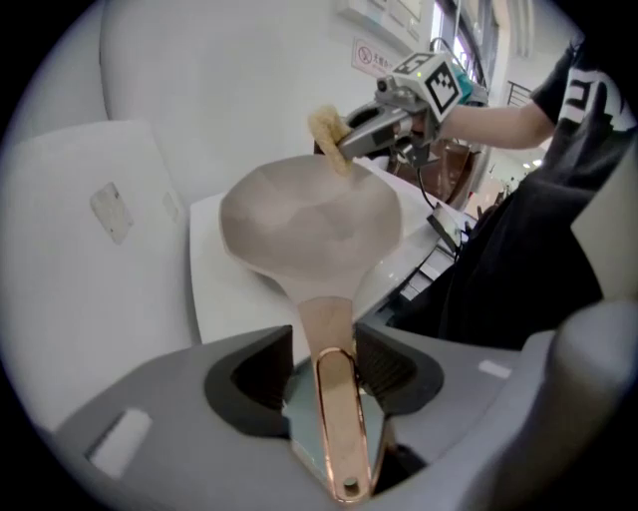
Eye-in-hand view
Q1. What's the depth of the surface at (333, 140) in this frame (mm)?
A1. 155

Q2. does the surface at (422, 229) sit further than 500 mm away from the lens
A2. no

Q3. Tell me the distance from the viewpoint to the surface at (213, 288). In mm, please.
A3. 178

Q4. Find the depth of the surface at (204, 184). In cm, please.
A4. 31.5

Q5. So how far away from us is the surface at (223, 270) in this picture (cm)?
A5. 19.8

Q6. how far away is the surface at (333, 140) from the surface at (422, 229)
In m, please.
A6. 0.298

